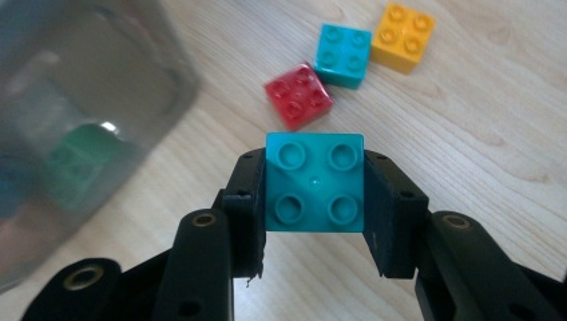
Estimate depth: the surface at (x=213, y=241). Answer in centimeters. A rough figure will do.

6 cm

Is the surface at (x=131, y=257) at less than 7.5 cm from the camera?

nope

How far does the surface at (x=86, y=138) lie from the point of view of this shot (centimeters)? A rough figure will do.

18 cm

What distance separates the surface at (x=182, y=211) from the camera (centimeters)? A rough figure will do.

19 cm

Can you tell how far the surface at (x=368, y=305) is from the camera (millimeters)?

175 mm

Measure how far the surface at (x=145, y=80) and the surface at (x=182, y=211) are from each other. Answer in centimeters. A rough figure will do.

9 cm

